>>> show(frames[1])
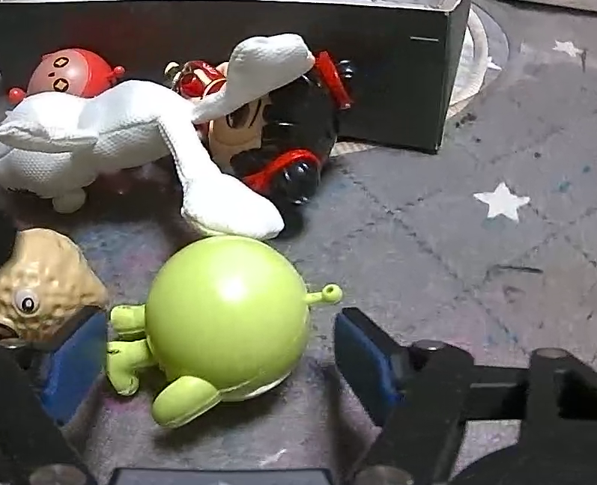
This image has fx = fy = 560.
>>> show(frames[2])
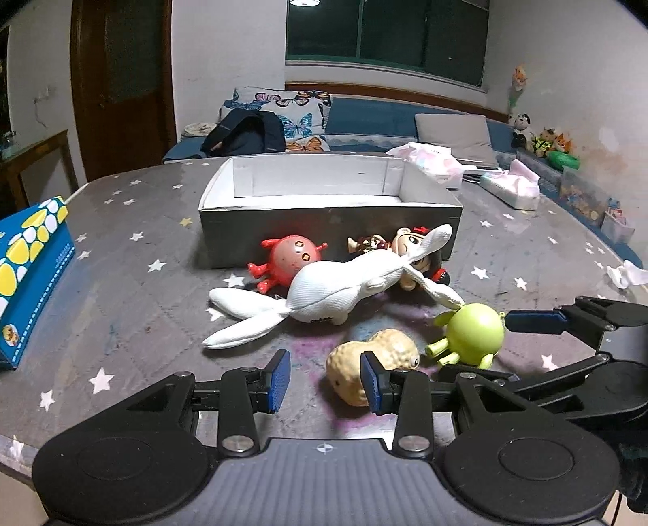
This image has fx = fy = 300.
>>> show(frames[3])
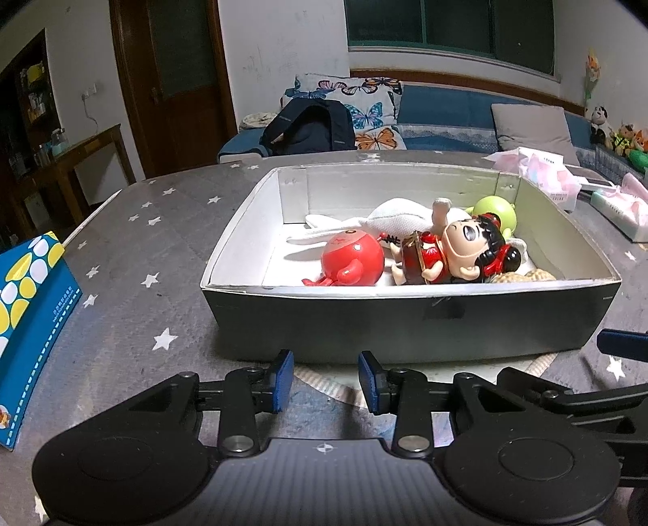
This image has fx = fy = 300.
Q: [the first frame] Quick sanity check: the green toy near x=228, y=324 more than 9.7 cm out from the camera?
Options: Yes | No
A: Yes
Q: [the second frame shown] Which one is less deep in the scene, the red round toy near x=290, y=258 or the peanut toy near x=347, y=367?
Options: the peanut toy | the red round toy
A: the peanut toy
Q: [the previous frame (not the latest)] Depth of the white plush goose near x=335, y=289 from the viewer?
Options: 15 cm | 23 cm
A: 23 cm
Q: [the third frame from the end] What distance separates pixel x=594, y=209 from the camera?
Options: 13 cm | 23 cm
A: 23 cm
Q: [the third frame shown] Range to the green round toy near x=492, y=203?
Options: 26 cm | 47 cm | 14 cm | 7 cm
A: 26 cm
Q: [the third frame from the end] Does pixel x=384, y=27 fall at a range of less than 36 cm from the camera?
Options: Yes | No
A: Yes
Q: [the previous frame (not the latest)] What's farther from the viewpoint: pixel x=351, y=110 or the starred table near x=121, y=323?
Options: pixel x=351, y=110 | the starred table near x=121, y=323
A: pixel x=351, y=110
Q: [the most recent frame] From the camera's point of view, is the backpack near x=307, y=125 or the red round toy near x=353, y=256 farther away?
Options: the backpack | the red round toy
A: the backpack
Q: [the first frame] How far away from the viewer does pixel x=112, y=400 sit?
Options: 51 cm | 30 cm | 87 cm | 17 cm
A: 17 cm
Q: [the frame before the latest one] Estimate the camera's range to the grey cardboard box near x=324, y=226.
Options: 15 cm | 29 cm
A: 29 cm
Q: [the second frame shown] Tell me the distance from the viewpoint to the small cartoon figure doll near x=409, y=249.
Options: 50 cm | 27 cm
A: 27 cm
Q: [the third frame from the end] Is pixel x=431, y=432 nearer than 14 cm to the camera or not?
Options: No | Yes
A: Yes
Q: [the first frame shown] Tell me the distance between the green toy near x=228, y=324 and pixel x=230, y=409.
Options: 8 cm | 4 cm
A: 4 cm
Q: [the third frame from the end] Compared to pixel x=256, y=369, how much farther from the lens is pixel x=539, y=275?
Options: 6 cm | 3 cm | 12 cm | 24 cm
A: 6 cm
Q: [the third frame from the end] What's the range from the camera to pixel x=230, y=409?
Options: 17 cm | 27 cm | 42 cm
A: 17 cm
